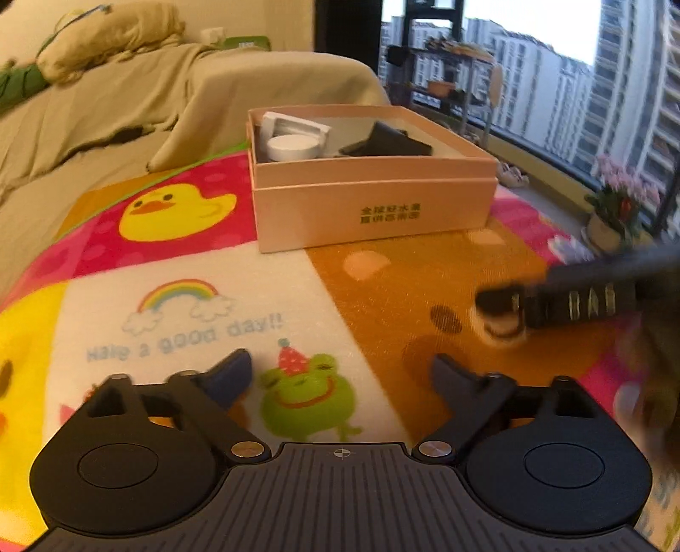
Give me the difference in range between pixel x=275, y=91 and the white round container located at x=293, y=148, the first being farther. Report lengths in inches. A rough figure will do. Roughly 3 inches.
How far back from the lens is pixel x=494, y=86? Report lengths in inches. A rough figure will do. It's about 67 inches away.
What distance separates pixel x=472, y=250 from the camera? Report lengths in inches. A rough figure will do. 10 inches or so.
Estimate depth: pixel x=284, y=431. Report lengths in inches. A rough figure will do. That's 5 inches.
Between pixel x=218, y=308 and pixel x=231, y=414, which is nearer the lens? Pixel x=231, y=414 is closer to the camera.
How far away from the viewer does pixel x=544, y=171 sit? Report lengths in inches. A rough figure will do. Somewhere near 68 inches.
